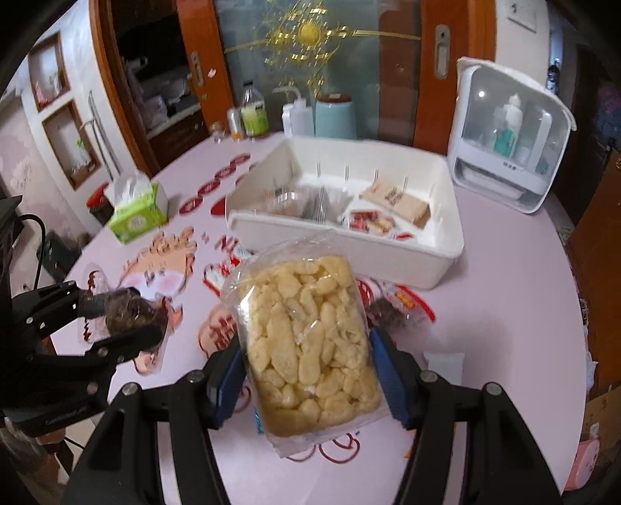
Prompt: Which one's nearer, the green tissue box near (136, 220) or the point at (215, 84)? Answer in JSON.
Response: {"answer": "green tissue box near (136, 220)"}

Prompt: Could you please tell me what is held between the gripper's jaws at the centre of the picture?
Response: A clear bag of pale yellow food pieces

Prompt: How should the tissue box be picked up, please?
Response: Gently by its sides, without crushing it

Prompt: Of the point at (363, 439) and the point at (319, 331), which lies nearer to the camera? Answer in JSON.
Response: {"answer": "point at (319, 331)"}

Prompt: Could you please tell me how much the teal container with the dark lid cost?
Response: I'm sorry, but the photo doesn't show what the teal container cost.

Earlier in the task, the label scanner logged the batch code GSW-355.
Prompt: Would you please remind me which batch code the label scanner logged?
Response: GSW-355

